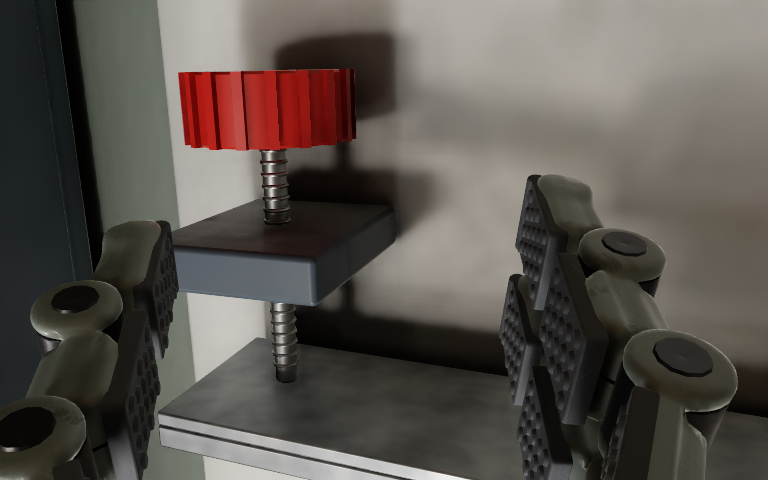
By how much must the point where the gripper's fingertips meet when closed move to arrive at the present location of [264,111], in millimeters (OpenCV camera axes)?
(-26, -44, 43)

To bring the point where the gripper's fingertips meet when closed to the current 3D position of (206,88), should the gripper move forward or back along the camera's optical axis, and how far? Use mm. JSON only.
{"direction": "forward", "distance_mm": 43}

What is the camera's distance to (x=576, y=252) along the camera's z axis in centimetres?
12.3

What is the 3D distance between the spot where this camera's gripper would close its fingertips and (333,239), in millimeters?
56

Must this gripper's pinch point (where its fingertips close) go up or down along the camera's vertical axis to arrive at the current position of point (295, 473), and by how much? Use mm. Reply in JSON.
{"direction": "down", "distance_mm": 65}

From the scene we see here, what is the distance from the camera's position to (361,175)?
249mm

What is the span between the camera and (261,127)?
0.620ft

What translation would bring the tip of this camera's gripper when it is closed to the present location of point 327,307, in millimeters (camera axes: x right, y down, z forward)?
(-15, 20, 123)

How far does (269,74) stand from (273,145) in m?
0.020

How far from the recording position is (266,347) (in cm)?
26.3

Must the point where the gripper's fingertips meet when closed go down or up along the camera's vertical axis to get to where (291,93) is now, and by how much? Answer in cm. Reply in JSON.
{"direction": "up", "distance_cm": 4.9}

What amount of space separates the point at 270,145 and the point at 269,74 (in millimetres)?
20

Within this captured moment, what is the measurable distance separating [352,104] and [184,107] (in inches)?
2.05

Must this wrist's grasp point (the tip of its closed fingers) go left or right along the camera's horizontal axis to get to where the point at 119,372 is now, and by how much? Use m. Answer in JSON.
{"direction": "left", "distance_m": 0.033}

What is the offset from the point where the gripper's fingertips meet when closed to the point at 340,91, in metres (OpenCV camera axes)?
(-0.005, -0.053, 0.056)

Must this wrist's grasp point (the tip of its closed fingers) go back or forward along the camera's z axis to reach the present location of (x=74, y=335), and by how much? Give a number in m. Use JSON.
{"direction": "back", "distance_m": 0.035}

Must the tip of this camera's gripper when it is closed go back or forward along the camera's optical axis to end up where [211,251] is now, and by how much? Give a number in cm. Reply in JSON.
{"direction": "forward", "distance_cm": 4.7}

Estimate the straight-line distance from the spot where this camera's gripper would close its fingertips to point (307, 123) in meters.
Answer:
0.063

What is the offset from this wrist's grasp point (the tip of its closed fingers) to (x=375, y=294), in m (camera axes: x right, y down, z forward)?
(0.005, 0.014, 0.115)

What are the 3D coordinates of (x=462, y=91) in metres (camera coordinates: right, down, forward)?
(0.027, -0.052, 0.229)
